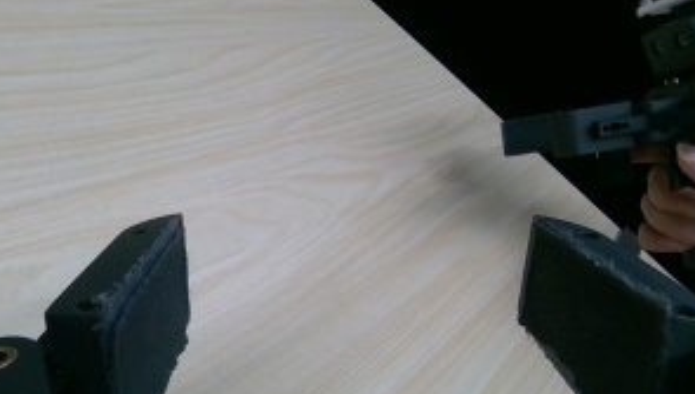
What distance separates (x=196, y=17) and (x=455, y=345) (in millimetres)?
279

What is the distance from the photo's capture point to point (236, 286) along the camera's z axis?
0.226 m

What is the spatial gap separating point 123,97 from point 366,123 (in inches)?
6.73

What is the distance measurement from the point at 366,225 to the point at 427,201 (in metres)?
0.065

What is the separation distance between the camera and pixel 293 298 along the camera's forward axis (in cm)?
23.7

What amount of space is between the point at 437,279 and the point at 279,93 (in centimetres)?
16.2

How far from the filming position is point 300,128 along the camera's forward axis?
332 mm

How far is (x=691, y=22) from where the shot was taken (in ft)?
0.982

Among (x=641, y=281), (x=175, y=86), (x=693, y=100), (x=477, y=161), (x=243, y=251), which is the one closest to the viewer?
(x=641, y=281)

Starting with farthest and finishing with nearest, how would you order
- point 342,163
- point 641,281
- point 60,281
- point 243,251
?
point 342,163, point 243,251, point 60,281, point 641,281

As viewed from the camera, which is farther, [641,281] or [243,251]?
[243,251]

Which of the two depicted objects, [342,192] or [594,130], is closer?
[594,130]

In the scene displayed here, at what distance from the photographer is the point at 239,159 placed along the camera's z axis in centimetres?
28.4

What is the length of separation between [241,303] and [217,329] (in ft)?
0.059

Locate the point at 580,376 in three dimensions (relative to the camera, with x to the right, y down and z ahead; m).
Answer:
(0.038, 0.030, 0.086)

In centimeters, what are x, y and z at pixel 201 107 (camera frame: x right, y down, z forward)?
(-8.6, -5.3, 29.8)

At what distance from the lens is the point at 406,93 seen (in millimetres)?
444

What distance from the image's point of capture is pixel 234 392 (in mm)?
193

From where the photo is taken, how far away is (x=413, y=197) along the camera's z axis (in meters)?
0.342

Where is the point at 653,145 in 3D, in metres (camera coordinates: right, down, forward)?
(0.190, -0.032, 0.333)

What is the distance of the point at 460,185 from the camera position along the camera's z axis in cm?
38.2

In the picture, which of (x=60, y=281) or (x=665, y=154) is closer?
(x=60, y=281)

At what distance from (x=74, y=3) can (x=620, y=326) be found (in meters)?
0.338
